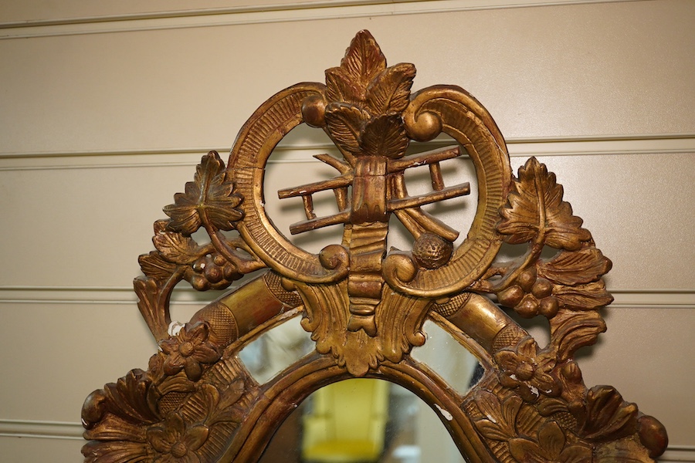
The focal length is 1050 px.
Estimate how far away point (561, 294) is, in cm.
103.8
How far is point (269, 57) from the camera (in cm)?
126.7
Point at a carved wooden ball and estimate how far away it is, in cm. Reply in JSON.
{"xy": [432, 251], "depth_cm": 104.2}
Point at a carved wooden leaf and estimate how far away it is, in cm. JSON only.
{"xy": [540, 211], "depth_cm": 103.3}
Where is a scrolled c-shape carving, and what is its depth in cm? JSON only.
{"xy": [490, 189], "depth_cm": 105.1}
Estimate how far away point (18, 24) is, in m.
1.34
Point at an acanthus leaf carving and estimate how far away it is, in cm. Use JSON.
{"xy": [575, 266], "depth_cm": 103.5}
